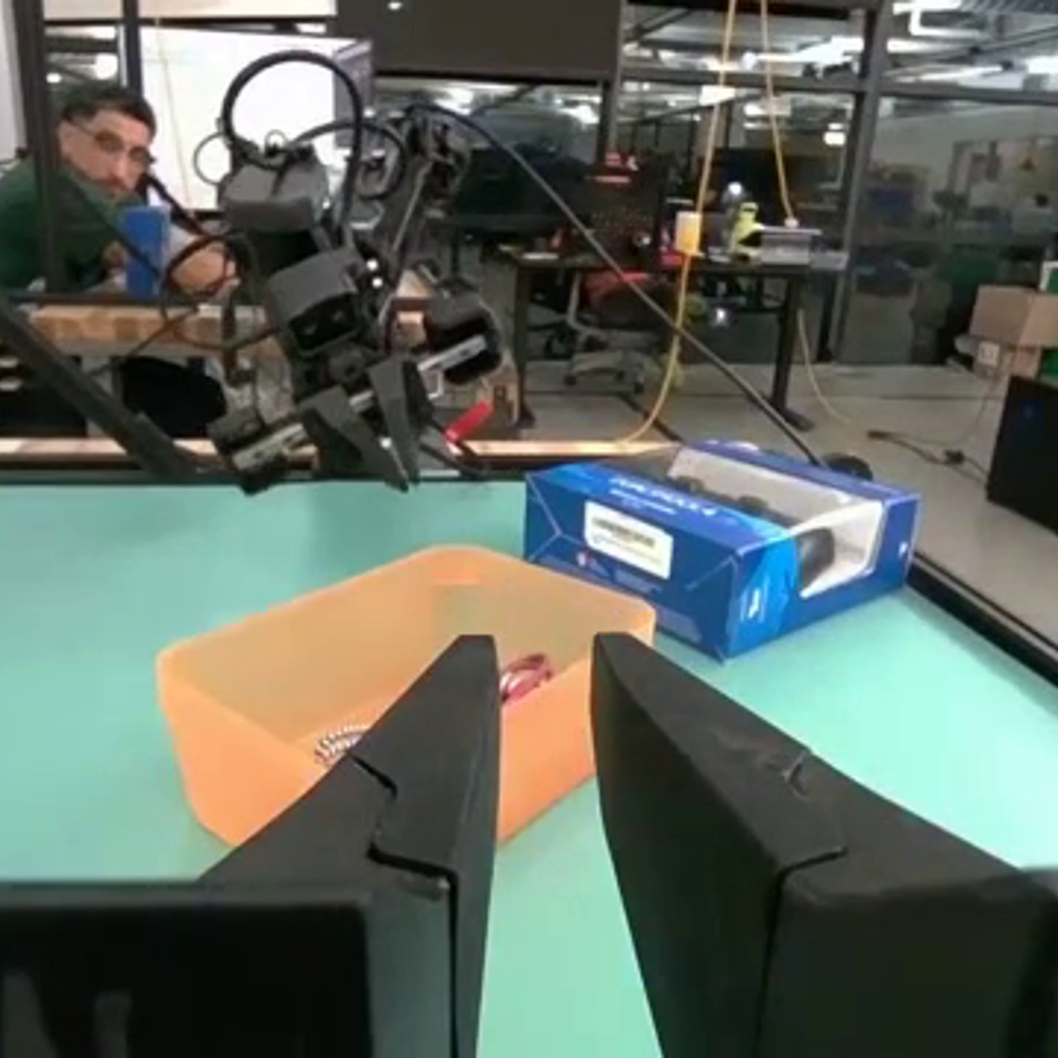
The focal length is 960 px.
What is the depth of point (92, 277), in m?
2.00
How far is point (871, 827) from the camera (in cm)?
6.3
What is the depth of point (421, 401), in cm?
58.3
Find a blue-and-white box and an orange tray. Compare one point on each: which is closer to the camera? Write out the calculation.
Blue-and-white box: at (724, 530), depth ≈ 52.0 cm
Orange tray: at (286, 677), depth ≈ 41.0 cm
Depths: 41.0 < 52.0
Closer to the camera: orange tray
